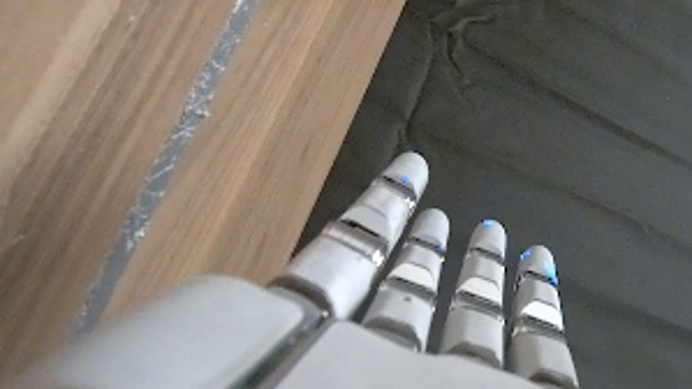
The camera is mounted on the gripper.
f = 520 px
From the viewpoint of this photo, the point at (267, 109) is 38.0 cm away.
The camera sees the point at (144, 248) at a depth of 31.2 cm.
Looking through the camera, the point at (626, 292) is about 49.8 cm away.
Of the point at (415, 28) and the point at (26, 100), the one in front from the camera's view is the point at (26, 100).
